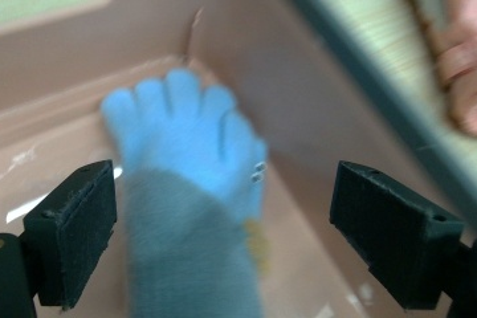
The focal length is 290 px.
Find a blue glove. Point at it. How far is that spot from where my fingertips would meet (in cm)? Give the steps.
Where the fingertips would meet: pixel (223, 178), depth ≈ 11.4 cm
Blue glove: pixel (196, 166), depth ≈ 15.4 cm
Forward = object depth - fingertip depth = 15.4 - 11.4 = 4.0 cm
Right of the fingertips ≈ -1.1 cm
Down from the fingertips ≈ -0.4 cm
Straight-line distance = √(forward² + right² + down²) = √(4.0² + (-1.1)² + (-0.4)²) = 4.2 cm
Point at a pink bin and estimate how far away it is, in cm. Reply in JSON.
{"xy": [4, 80], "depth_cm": 14.1}
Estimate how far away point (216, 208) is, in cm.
14.0
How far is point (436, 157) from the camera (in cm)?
9.4
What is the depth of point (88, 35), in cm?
14.3
